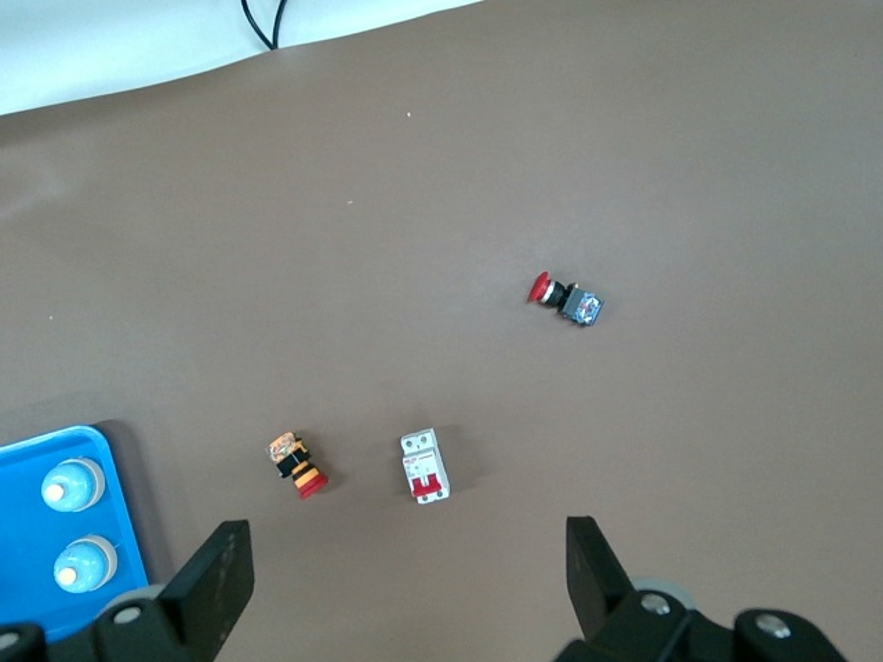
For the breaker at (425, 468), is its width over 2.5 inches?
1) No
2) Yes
1
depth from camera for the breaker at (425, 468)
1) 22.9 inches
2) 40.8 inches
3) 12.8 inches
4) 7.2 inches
1
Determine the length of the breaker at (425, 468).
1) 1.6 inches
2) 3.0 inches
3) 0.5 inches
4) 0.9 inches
2
